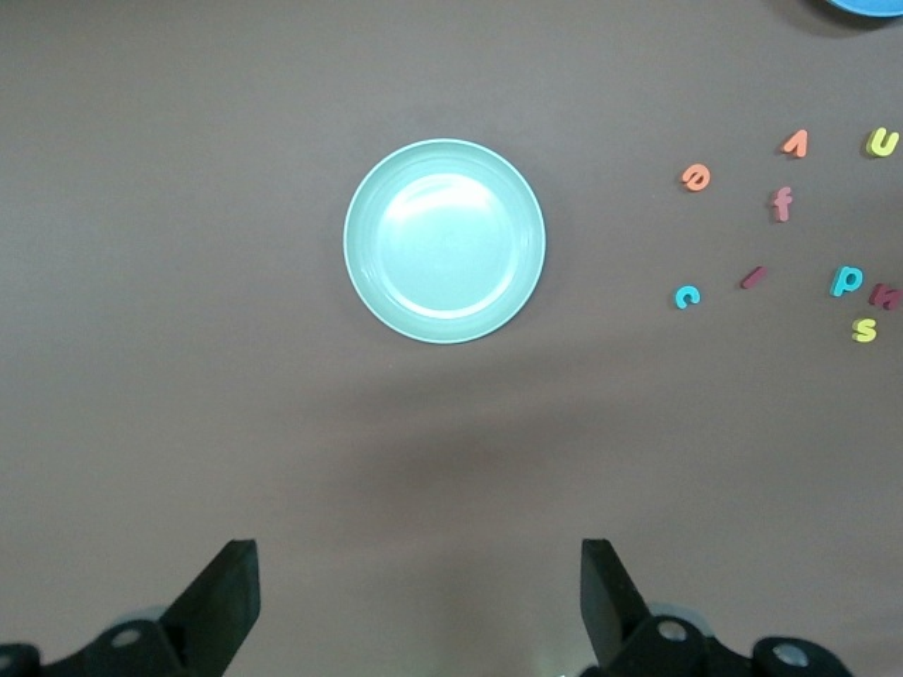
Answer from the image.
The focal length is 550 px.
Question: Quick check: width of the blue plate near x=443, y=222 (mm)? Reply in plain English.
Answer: About 197 millimetres, judging by the image.

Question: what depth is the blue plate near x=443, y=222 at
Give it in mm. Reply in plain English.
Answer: It's about 552 millimetres away.

